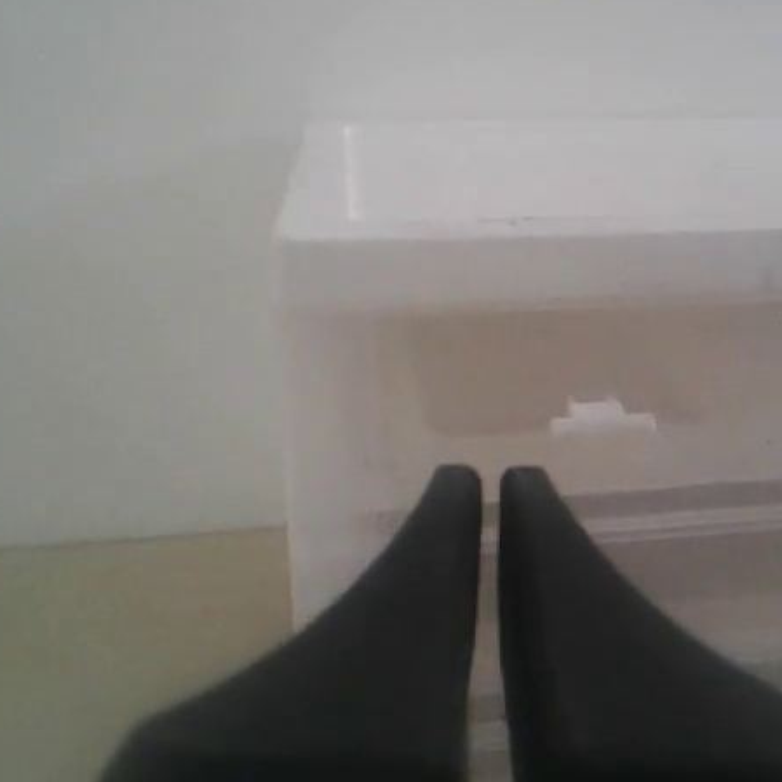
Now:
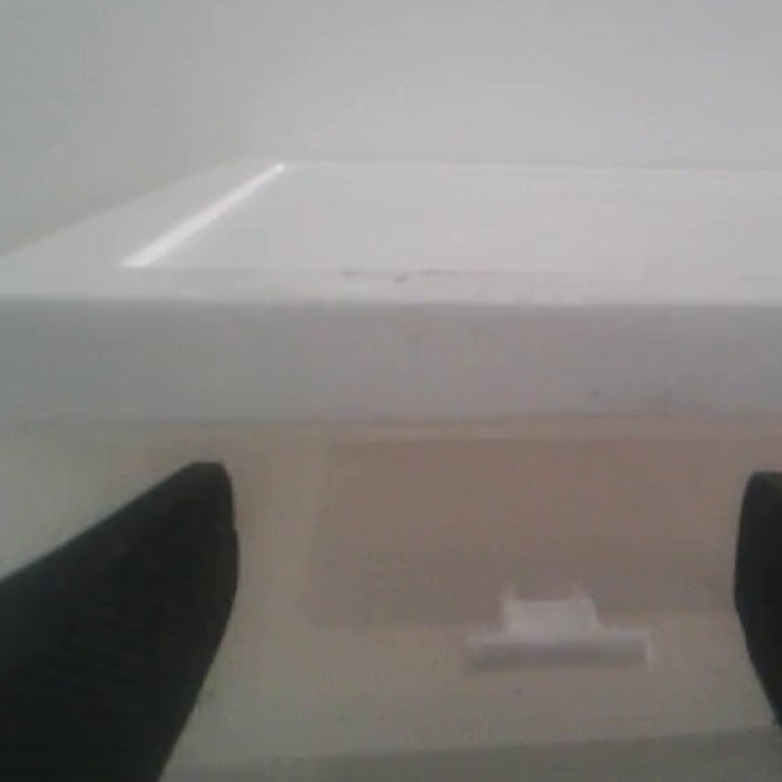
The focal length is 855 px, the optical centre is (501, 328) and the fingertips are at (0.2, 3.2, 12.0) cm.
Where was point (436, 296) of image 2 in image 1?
[539, 231]
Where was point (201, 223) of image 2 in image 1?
[351, 183]
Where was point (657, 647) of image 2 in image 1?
[658, 425]
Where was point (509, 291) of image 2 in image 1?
[577, 226]
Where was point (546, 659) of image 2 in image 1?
[595, 435]
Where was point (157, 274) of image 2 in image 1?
[377, 220]
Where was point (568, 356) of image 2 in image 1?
[611, 261]
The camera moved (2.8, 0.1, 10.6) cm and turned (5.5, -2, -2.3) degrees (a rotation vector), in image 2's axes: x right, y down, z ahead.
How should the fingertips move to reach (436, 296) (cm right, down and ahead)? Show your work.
Match in image 1: (539, 231)
Lens distortion: small
Without the rotation = (539, 231) rotated by (-5.5, 2, 2.3) degrees = (571, 316)
Parallax in x = 571 - 436 = 135 px
Pixels from centre = 571 - 501 = 70 px
Depth = (focal length * move right - pixels from centre * move ahead) / parallax = (855 * 2.8 - 70 * 10.6) / 135 = (2394 - 742) / 135 = 1652 / 135 = 12.2 cm
Right of the camera = (x - centre x) * depth / focal length = (436 - 501) * 12.2 / 855 = -0.9 cm
Down from the camera = (y - centre y) * depth / focal length = (296 - 328) * 12.2 / 855 = -0.5 cm
From the fingertips = (right, down, depth) - fingertips = (-0.9, -0.5, 12.2) - (0.2, 3.2, 12.0) = (-1.1, -3.7, 0.2) cm
Would the fingertips close on that exact spot? no
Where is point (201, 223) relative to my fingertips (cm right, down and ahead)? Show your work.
Match in image 1: (351, 183)
Lens distortion: small
Without the rotation = (351, 183) rotated by (-5.5, 2, 2.3) degrees = (387, 262)
Parallax in x = 387 - 201 = 186 px
Pixels from centre = 387 - 501 = -114 px
Depth = (focal length * move right - pixels from centre * move ahead) / parallax = (855 * 2.8 - (-114) * 10.6) / 186 = (2394 - (-1208.4)) / 186 = 3602.4 / 186 = 19.4 cm
Right of the camera = (x - centre x) * depth / focal length = (201 - 501) * 19.4 / 855 = -6.8 cm
Down from the camera = (y - centre y) * depth / focal length = (223 - 328) * 19.4 / 855 = -2.4 cm
From the fingertips = (right, down, depth) - fingertips = (-6.8, -2.4, 19.4) - (0.2, 3.2, 12.0) = (-7.0, -5.6, 7.4) cm
Would the fingertips close on that exact spot? no
